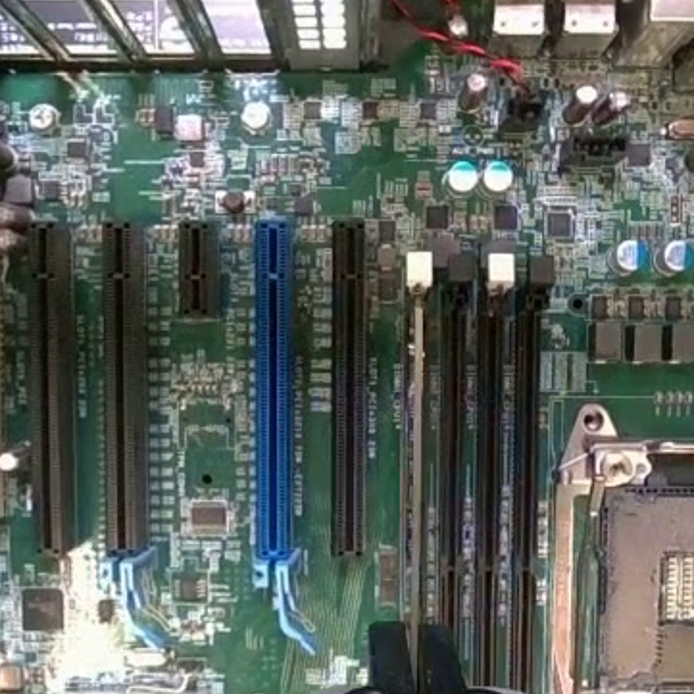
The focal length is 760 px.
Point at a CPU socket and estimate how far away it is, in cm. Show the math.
Pixel: (691, 581)
Endpoints: (687, 692), (690, 440)
Span in the image = √((690 − 687)² + (692 − 440)²) = 252 px
Actual span ≈ 7.1 cm
Distance = focal length × actual span ÷ span in the image = 760 × 7.1 ÷ 252 = 21.4 cm
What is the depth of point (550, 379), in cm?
20.9
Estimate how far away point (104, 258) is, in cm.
20.0
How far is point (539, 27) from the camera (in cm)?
18.9
